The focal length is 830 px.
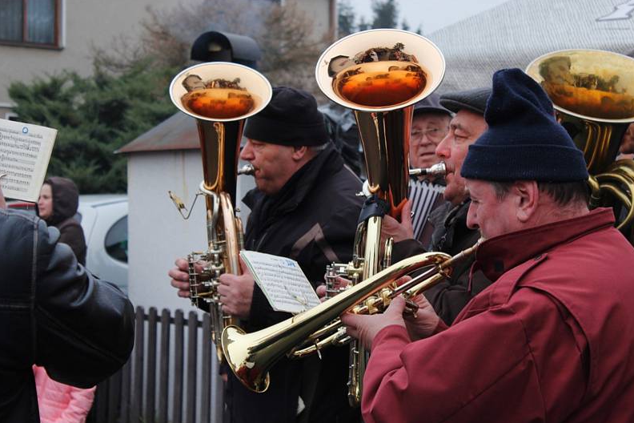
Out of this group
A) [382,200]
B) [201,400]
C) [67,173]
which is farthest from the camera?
[67,173]

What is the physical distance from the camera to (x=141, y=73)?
1583 centimetres

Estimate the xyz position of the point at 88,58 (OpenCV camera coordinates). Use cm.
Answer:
(-506, -340, 1834)

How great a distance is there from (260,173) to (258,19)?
13.0 m

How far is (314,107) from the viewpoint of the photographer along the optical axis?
155 inches

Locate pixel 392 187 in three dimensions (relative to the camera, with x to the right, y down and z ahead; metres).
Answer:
(0.27, -0.09, 2.96)

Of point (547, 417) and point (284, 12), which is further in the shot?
point (284, 12)

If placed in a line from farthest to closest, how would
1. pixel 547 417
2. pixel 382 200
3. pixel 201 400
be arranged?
pixel 201 400
pixel 382 200
pixel 547 417

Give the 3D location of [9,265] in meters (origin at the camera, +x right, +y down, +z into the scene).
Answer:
(-0.79, 0.14, 2.12)

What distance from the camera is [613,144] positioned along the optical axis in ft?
9.84

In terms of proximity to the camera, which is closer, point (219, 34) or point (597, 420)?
point (597, 420)

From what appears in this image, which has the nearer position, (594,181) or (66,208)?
(594,181)

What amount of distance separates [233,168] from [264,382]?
51.4 inches

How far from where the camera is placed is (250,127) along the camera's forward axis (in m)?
3.94

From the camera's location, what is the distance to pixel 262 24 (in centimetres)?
1633

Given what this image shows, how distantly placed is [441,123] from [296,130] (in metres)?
0.84

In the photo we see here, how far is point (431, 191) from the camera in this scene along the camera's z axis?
419 cm

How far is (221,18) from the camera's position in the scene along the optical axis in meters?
15.7

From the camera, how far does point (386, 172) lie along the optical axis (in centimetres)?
296

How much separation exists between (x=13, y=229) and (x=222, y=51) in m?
4.00

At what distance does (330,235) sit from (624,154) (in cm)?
132

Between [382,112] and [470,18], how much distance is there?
2804mm

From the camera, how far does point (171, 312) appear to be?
6625 mm
